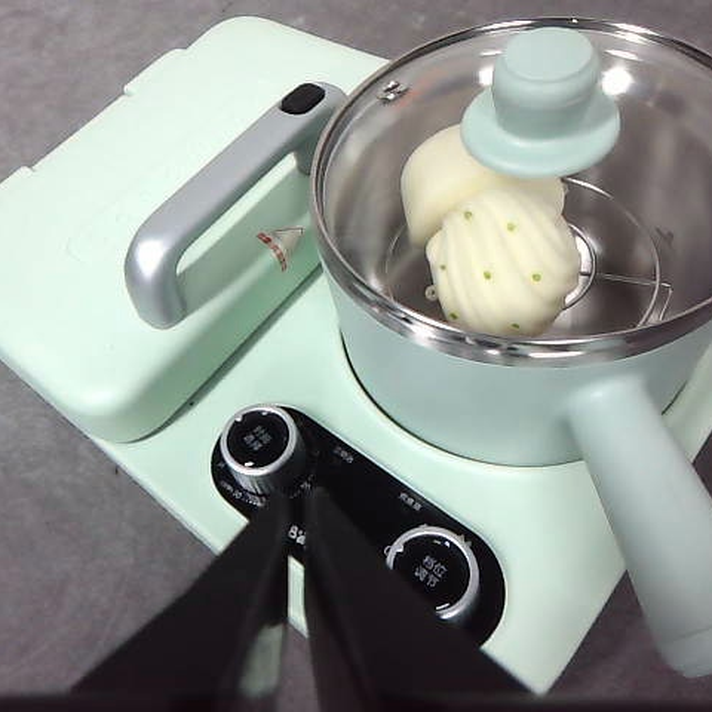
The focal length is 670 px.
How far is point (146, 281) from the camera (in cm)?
28.2
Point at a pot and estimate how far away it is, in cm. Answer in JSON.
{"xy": [662, 215], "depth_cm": 27.1}
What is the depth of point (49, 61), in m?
0.609
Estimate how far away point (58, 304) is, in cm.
31.9
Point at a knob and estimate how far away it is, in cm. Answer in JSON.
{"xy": [260, 444], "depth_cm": 27.4}
